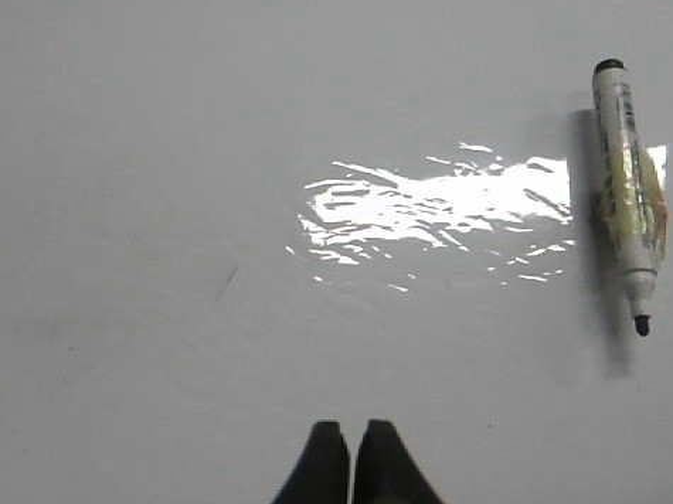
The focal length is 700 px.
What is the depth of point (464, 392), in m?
0.288
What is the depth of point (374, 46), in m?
0.349
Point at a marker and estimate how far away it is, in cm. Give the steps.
Position in the image: (632, 208)
Edges: (601, 203), (661, 190)
Size in pixels = √((661 − 601)² + (203 − 190)²) = 61 px
Actual size ≈ 2.7 cm
Depth = focal length × actual size / size in pixels = 700 × 2.7 / 61 = 31.0 cm
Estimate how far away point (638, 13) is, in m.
0.362
